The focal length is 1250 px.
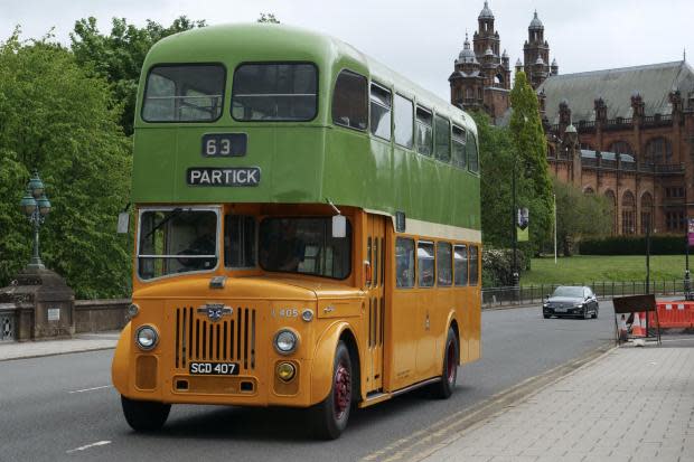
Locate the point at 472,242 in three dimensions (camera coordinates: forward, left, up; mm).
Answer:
(20078, -2016, -179)

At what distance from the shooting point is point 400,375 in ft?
49.6

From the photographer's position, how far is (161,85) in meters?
13.4

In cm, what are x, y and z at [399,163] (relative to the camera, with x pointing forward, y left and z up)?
(1543, -64, 83)

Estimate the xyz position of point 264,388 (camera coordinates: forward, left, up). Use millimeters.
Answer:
(12281, 806, -1546)

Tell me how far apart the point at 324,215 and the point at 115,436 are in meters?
3.16

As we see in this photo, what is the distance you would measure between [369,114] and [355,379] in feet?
9.85

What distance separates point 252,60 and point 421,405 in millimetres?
6138

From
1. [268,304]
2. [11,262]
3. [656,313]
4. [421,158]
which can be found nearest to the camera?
[268,304]

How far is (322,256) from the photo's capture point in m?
13.5

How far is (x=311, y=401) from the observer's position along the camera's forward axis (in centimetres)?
1225

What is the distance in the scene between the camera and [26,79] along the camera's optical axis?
48500 mm

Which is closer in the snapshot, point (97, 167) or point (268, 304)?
point (268, 304)

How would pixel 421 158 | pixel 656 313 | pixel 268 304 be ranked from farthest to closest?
1. pixel 656 313
2. pixel 421 158
3. pixel 268 304

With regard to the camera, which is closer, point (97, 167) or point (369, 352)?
point (369, 352)

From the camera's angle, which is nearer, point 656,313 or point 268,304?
point 268,304

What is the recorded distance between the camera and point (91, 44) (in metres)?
63.0

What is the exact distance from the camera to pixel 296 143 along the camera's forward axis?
506 inches

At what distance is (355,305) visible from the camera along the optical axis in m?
13.4

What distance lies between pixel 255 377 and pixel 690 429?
469cm

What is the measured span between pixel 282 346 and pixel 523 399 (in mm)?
5588

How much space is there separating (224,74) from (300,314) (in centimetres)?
273

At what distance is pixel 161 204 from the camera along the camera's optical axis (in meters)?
13.0
